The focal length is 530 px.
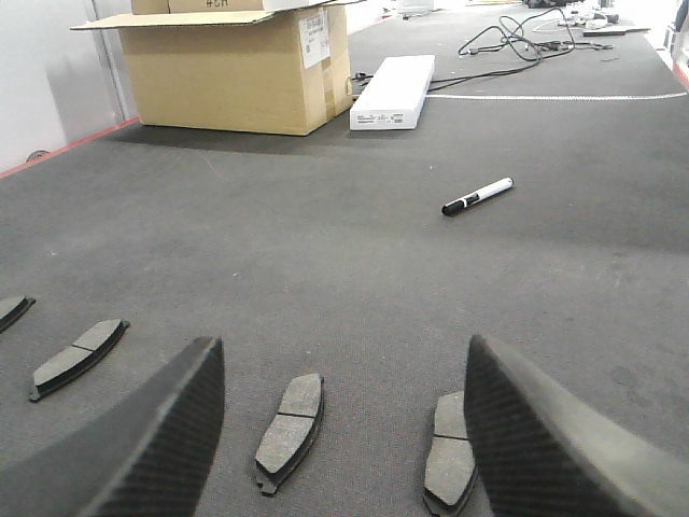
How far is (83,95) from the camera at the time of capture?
127.0cm

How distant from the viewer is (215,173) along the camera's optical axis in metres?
0.97

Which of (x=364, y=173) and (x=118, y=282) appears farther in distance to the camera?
(x=364, y=173)

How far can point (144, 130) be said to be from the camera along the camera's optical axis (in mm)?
1273

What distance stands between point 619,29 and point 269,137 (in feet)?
4.93

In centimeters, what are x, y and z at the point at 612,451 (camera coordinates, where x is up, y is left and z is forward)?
(-3.2, -4.0, 8.2)

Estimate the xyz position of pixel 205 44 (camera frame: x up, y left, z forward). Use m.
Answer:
(0.410, 0.298, 1.117)

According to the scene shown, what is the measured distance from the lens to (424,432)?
418 mm

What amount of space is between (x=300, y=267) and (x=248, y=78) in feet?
2.02

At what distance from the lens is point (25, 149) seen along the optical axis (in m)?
1.13

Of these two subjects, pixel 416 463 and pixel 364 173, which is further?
pixel 364 173

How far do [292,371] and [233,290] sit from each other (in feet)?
0.54

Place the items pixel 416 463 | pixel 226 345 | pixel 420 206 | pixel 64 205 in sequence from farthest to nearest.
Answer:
pixel 64 205, pixel 420 206, pixel 226 345, pixel 416 463

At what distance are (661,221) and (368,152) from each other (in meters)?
0.51

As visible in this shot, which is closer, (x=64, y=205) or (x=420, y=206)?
(x=420, y=206)

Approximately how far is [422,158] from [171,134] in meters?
0.61

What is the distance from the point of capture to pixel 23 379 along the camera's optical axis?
510 millimetres

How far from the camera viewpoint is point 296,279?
2.075 ft

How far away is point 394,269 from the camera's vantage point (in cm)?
63.6

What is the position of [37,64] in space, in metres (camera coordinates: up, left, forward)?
(0.379, 0.665, 1.146)

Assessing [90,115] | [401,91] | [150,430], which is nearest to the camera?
[150,430]

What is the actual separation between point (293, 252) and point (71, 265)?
11.54 inches

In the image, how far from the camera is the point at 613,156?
90.1 cm
